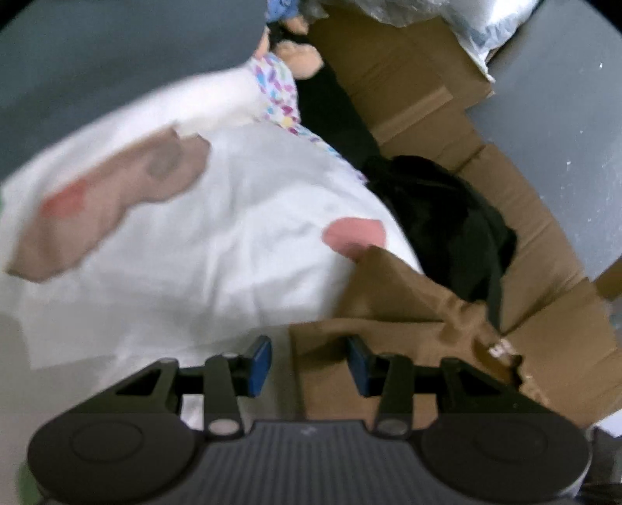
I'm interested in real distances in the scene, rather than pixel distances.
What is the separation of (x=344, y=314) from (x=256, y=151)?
0.461 feet

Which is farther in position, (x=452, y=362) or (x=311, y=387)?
(x=311, y=387)

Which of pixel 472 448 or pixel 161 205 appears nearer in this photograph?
pixel 472 448

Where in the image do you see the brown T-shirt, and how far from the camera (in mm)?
[408, 303], 189 mm

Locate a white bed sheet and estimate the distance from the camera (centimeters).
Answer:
(194, 232), 16.4 centimeters

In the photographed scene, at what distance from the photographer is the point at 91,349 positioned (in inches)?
4.92

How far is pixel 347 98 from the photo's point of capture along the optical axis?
0.390 m

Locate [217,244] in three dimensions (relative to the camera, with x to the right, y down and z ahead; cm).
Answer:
(-5.6, -1.7, 16.8)

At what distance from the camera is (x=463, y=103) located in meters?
0.338

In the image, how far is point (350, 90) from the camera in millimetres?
405

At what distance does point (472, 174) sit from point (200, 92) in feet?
1.331

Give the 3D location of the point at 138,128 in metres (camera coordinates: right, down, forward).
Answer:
(-0.117, -0.098, 0.153)

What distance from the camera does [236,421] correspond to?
63mm

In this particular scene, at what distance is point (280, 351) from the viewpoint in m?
0.170

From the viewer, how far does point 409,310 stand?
187 millimetres

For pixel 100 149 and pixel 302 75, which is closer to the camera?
pixel 100 149

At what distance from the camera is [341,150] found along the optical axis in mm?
382

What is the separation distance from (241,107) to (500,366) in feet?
1.529

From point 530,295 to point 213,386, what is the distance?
530 millimetres
